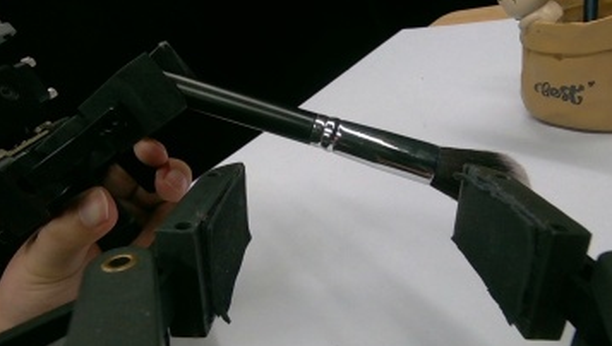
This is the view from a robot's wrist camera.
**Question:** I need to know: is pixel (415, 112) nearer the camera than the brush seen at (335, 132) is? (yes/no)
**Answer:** no

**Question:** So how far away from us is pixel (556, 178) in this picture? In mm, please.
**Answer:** 219

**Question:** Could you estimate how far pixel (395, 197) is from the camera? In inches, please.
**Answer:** 10.9

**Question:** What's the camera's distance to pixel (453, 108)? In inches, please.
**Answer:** 13.2

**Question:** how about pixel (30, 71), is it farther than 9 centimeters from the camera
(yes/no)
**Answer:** yes

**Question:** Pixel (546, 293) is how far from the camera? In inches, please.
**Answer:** 2.8

